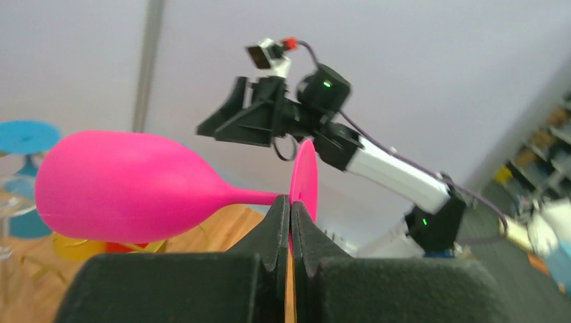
[request] i need the depth for the surface at (483,27)
(Unit: cm) Leave out the unit.
[reply] 64.9
[request] What depth would a depth sensor at the camera report for the surface at (105,198) in cm? Leave out the unit.
[reply] 16.3
[request] Is the surface at (258,149) less than 40 cm away from where the picture was taken?
[reply] nope
[request] What's the camera depth reading for the surface at (303,21) in cm? Leave out the unit.
[reply] 73.9
[request] Hey, which is nearer the camera, the surface at (170,102) or the surface at (528,231)?
[reply] surface at (170,102)
[request] Please report the distance between the lens and the surface at (510,250). (Unit: cm) Leave out the unit.
[reply] 327.8
[request] how far apart the surface at (528,231) and the surface at (258,149)
(Unit: cm) Leave out the unit.
[reply] 400.7
